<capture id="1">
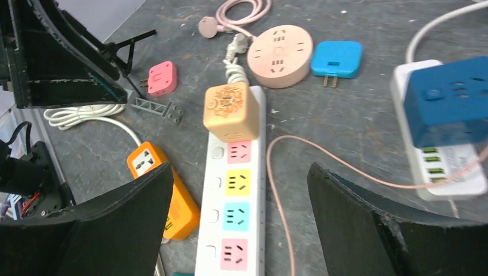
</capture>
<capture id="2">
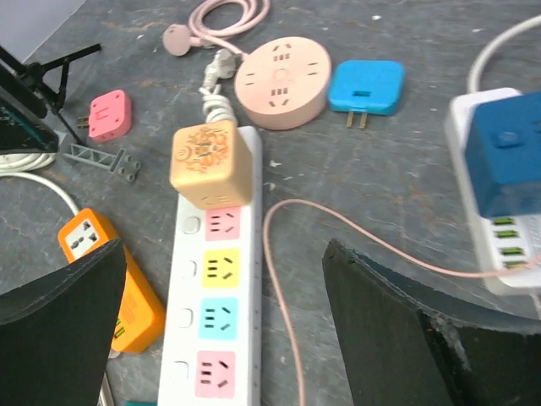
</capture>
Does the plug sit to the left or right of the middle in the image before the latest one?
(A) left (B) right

B

